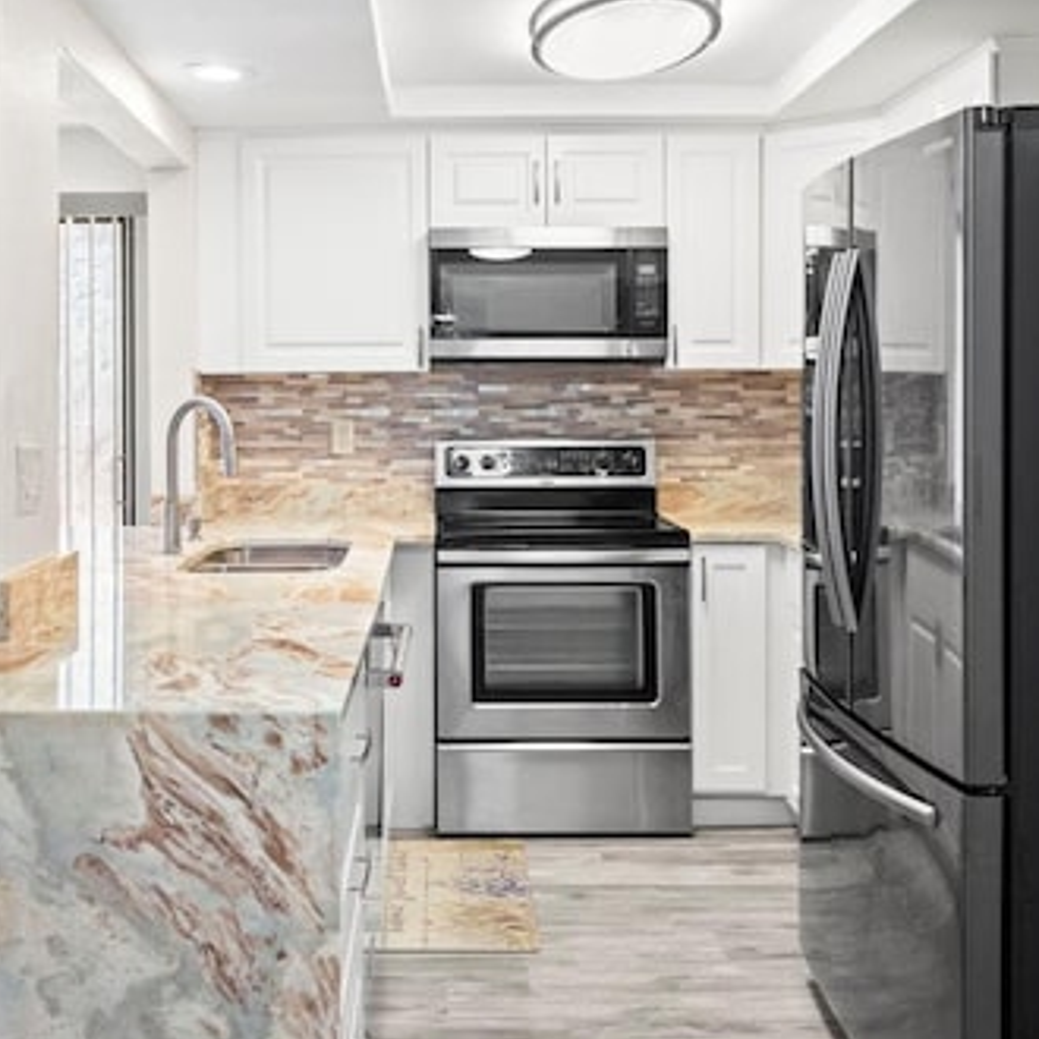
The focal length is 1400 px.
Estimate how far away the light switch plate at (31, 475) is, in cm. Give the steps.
Edges: (29, 443), (29, 516)
Real size ≈ 13.3 cm
Apparent size = 516 − 443 = 73 px
Depth = focal length × real size / apparent size = 1400 × 13.3 / 73 = 255.1 cm
